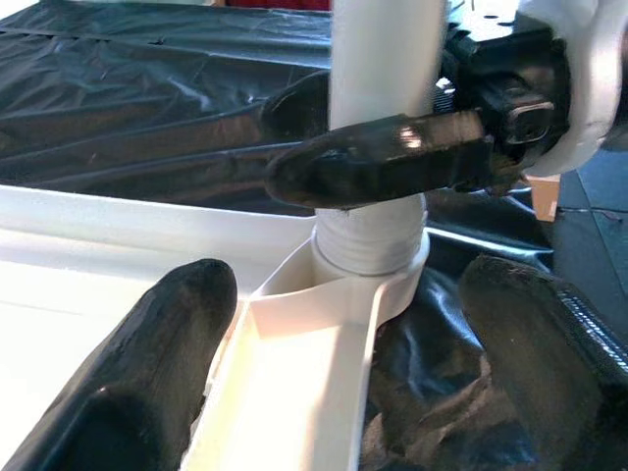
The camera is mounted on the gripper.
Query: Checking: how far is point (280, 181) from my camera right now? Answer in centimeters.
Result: 12.0
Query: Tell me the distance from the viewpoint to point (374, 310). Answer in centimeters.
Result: 16.1
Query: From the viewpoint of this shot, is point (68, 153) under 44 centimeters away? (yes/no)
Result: Yes
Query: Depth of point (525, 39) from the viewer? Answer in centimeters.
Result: 11.7
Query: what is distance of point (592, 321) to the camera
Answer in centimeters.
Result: 6.6
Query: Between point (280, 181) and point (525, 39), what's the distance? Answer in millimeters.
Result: 84
